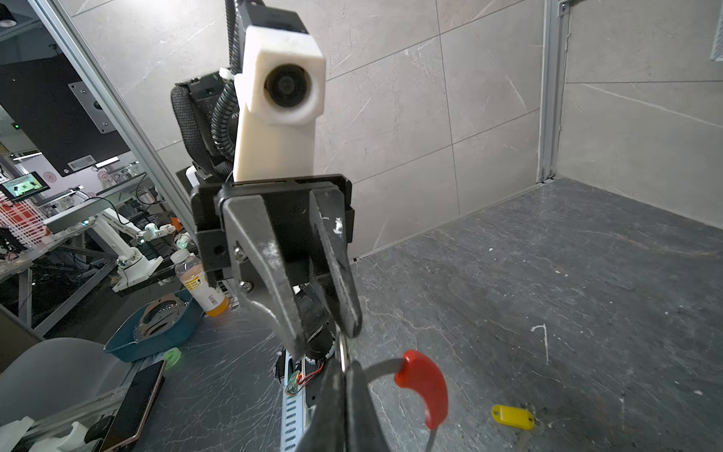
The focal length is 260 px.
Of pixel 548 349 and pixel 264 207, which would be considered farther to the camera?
pixel 548 349

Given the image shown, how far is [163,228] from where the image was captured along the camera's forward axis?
3.374 feet

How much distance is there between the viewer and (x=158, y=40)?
1.697 ft

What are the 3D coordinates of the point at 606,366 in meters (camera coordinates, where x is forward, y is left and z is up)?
(0.380, -0.340, -0.182)

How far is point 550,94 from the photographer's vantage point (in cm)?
73.6

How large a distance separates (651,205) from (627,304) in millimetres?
304

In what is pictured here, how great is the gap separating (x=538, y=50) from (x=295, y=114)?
84.3 cm

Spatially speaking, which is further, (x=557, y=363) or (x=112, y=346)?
(x=112, y=346)

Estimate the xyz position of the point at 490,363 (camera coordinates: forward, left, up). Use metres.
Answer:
(0.421, -0.202, -0.205)

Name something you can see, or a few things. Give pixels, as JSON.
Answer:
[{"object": "keyring", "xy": [382, 369]}]

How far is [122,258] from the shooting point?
1.028m

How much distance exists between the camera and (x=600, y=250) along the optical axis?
0.538 m

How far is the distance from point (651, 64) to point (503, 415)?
0.682m

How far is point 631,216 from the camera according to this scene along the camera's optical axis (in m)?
0.586

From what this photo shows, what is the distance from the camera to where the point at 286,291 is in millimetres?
114

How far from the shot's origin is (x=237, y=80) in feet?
0.422

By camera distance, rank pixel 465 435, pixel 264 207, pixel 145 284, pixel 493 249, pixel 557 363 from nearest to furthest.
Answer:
pixel 264 207 < pixel 465 435 < pixel 557 363 < pixel 493 249 < pixel 145 284
